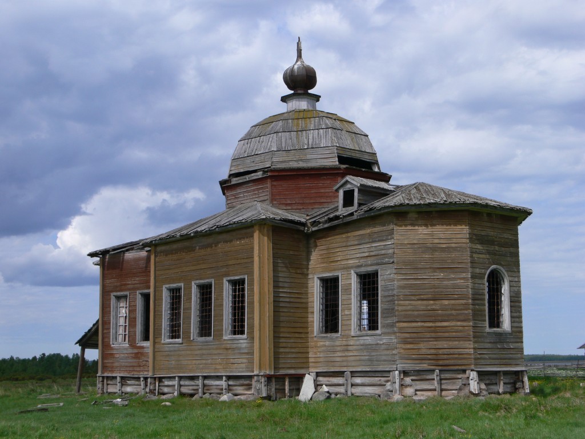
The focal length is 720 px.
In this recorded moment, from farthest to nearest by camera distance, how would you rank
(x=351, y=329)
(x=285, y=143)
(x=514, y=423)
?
(x=285, y=143)
(x=351, y=329)
(x=514, y=423)

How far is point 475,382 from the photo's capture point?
20.2m

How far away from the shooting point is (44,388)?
37.1 meters

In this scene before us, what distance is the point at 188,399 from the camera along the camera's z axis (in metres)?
23.9

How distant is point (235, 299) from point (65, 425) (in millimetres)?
7167

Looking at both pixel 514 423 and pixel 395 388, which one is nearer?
pixel 514 423

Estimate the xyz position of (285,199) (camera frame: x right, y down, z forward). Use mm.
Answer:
(-267, -737, 26984)

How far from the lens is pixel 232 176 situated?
29141 millimetres

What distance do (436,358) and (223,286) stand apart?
300 inches

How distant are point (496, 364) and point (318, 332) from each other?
5.65 m

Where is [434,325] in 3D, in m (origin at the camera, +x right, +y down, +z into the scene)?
(4.08, 3.05, 20.75)

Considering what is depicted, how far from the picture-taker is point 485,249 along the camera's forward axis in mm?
21609

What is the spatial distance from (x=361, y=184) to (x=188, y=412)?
8832 millimetres

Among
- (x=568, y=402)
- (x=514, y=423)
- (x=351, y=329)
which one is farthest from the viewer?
(x=351, y=329)

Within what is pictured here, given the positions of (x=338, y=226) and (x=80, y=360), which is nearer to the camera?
(x=338, y=226)

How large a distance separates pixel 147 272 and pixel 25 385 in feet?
64.6

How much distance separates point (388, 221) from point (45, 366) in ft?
178

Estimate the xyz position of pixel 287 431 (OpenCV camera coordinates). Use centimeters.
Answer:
(-13, 488, 1664)

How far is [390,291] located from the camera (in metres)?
21.1

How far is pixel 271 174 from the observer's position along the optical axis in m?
27.2

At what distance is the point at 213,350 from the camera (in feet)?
79.7

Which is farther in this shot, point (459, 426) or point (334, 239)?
point (334, 239)

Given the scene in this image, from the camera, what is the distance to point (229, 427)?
1730 centimetres
